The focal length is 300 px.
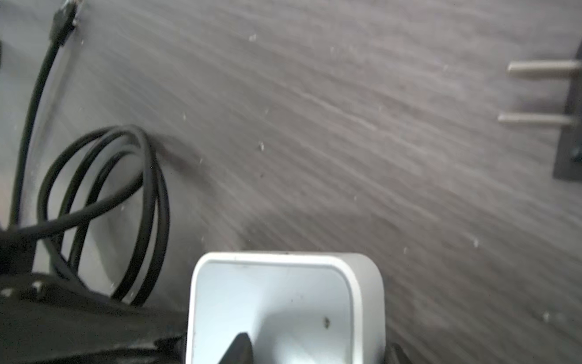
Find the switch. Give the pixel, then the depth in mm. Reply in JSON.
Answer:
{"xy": [285, 289], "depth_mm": 92}

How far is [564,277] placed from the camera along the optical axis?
0.230 ft

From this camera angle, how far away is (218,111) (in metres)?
0.160

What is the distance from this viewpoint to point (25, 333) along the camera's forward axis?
0.103m

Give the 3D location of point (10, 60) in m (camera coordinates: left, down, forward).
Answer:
(0.312, -0.128, 0.377)

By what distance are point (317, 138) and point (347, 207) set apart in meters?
0.030

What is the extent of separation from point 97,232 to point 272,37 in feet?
0.539

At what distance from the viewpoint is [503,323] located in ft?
0.250

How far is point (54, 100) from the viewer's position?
0.285 meters

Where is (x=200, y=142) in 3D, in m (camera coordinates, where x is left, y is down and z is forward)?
(0.046, -0.019, 0.163)

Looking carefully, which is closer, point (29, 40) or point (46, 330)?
point (46, 330)

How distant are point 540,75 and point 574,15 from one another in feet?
0.058

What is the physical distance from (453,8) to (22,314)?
0.556ft

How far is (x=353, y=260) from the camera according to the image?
8.8cm

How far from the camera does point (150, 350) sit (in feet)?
0.439

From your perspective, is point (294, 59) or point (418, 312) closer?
point (418, 312)

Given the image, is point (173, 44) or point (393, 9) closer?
point (393, 9)

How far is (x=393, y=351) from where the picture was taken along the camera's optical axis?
84 mm
